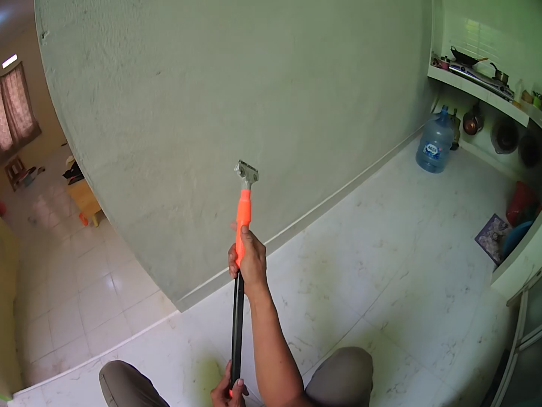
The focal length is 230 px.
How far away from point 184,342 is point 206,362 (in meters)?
0.123

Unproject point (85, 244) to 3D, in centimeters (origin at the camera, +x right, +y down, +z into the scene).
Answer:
(-140.2, 30.4, 130.6)

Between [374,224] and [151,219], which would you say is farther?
[374,224]

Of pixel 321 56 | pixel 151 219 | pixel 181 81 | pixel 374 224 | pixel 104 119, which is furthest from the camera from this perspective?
pixel 374 224

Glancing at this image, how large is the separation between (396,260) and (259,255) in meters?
0.836

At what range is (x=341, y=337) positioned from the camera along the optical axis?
73.1cm

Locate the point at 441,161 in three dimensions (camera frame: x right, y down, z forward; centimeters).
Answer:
(135.0, -33.3, 143.7)

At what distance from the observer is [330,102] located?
0.773 m

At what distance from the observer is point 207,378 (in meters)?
0.606

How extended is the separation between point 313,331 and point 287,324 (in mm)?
109

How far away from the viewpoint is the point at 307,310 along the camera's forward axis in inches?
32.80

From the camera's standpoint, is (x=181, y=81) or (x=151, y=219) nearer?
(x=181, y=81)

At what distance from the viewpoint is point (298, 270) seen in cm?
97.9

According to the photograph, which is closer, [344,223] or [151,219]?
[151,219]

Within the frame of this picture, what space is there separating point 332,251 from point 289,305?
0.332m

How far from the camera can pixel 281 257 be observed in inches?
41.08

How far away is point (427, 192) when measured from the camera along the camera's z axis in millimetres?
1318

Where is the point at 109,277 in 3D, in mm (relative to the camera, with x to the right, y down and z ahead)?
(-962, 439, 1077)

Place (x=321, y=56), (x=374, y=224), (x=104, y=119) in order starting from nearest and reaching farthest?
(x=104, y=119) < (x=321, y=56) < (x=374, y=224)

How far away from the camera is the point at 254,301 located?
1.391 feet

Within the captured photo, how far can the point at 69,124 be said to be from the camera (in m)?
0.281

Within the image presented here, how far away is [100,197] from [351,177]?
1.159 metres

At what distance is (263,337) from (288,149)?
571 millimetres
